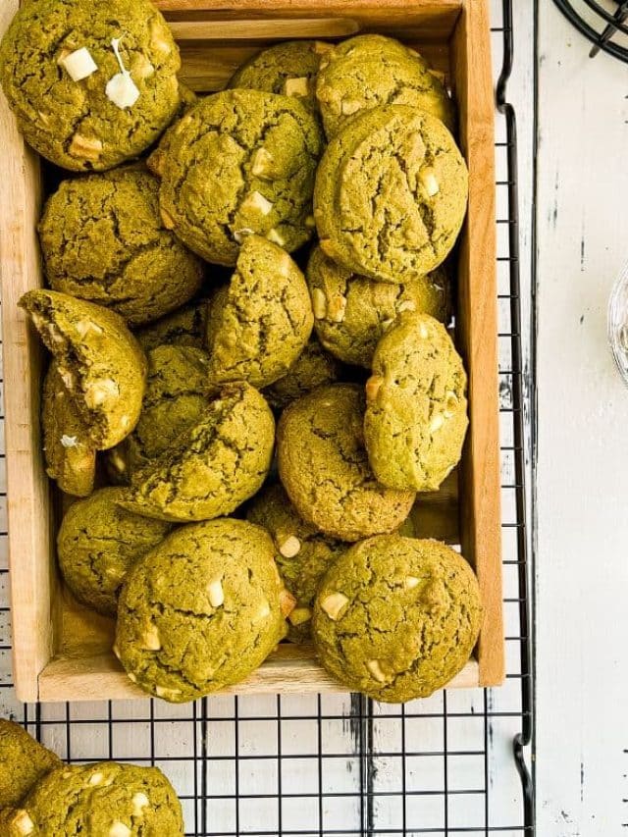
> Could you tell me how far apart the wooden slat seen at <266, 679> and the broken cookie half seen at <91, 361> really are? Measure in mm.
146
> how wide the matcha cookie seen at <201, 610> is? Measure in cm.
6
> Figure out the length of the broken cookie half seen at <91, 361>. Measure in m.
0.06
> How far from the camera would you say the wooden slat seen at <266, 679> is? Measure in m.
0.58
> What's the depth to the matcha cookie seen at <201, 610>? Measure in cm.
56
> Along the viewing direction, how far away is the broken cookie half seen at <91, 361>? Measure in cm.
55
